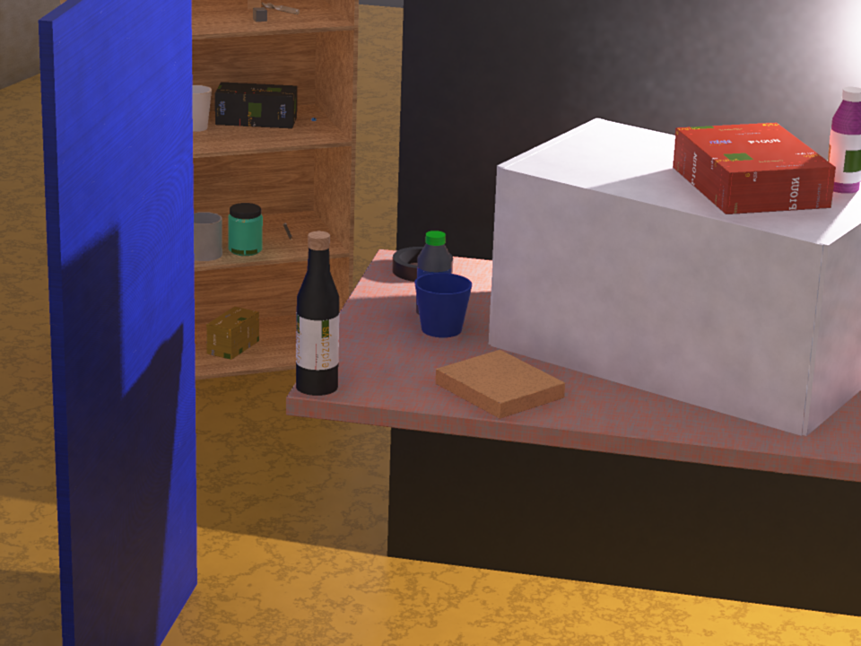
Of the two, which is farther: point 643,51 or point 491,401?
point 643,51

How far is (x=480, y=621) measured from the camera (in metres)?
3.79

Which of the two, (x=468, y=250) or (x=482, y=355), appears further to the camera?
(x=468, y=250)

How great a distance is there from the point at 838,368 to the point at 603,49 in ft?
2.69

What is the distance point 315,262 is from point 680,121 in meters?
0.89

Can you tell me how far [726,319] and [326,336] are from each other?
0.56 m

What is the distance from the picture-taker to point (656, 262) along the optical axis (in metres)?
2.98

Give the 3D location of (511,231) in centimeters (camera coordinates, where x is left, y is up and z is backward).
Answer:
(-11.8, 13.4, -310.2)

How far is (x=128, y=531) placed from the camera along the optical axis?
3.43m

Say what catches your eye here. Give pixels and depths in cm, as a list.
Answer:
- bottle (847, 142): 299.6 cm

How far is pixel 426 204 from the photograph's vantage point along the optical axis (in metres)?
3.71

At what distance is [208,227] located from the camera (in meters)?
4.60

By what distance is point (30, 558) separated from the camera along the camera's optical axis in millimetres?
3946

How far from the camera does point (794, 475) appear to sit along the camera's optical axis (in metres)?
3.77

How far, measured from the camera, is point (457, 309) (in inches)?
125.68

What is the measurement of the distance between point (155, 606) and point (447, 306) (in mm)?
837

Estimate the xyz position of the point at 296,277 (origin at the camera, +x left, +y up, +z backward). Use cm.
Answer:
(31.5, 10.6, -500.3)

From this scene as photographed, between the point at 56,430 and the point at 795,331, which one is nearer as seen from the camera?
the point at 795,331
